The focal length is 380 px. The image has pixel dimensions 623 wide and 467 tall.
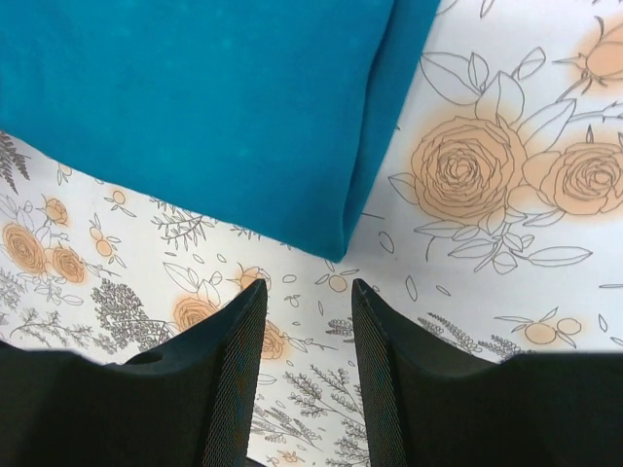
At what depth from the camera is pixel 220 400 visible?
0.075 m

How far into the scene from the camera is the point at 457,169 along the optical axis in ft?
0.475

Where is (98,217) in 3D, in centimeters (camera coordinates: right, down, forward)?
(-12.7, -1.2, 22.6)

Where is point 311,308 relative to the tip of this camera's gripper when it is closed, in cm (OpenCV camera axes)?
(0.1, 1.7, 4.8)

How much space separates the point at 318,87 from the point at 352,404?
6.65 inches

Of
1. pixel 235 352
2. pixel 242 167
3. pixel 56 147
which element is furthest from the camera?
pixel 56 147

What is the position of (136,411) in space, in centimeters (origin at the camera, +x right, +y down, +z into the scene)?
(-2.2, 2.2, 4.7)

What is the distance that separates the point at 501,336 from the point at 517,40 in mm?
117

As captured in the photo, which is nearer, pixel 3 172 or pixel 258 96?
pixel 258 96

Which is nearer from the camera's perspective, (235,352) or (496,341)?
(235,352)

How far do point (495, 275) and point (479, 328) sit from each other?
27mm

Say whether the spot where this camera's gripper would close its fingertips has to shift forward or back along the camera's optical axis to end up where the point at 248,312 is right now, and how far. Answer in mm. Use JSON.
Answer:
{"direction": "back", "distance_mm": 43}

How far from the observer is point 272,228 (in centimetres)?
17.1

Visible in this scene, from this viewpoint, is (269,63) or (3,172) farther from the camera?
(3,172)

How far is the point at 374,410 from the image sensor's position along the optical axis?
3.66 inches

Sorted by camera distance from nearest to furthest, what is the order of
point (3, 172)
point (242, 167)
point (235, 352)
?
point (235, 352) → point (242, 167) → point (3, 172)

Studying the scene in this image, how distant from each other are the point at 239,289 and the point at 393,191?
101mm

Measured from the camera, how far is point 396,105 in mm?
138

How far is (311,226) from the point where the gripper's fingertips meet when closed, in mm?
28

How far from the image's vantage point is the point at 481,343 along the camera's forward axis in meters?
0.171

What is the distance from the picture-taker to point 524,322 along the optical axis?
16.0cm

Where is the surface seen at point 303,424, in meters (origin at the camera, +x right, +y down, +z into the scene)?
(-0.005, 0.116, 0.236)

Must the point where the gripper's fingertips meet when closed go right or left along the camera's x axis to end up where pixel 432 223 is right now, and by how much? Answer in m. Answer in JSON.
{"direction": "right", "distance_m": 0.051}

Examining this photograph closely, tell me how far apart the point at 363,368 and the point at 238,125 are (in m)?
0.098

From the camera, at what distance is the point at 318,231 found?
165mm

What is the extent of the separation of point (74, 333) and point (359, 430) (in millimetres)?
222

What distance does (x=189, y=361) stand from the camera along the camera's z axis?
71 millimetres
